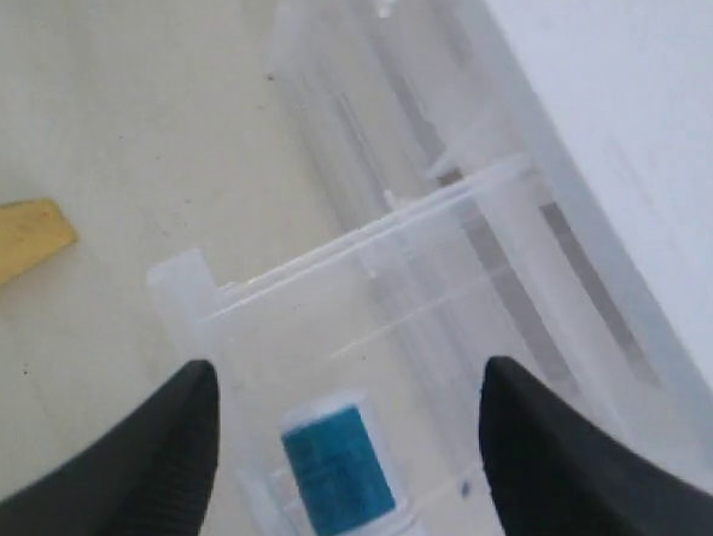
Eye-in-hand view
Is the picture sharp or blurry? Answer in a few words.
Somewhat blurry and soft

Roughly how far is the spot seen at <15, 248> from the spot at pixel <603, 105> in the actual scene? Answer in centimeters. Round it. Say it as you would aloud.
thirty-three centimetres

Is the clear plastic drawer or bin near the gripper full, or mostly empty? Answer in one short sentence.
It is mostly empty, with just a blue piece visible.

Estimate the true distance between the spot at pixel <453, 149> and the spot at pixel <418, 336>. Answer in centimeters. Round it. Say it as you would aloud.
sixteen centimetres

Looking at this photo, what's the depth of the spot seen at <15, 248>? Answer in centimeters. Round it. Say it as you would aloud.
thirty-five centimetres

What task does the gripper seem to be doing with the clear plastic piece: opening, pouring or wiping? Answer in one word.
Opening

